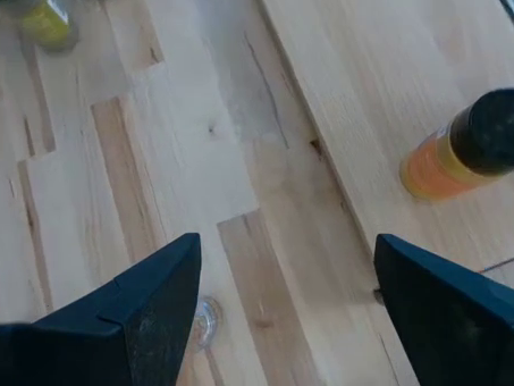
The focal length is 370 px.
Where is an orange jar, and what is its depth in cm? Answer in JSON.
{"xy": [499, 136], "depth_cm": 18.9}
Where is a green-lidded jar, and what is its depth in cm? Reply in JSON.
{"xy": [25, 1], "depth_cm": 32.2}
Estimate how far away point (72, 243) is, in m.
0.349
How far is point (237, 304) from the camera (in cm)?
32.9
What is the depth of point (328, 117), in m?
0.314
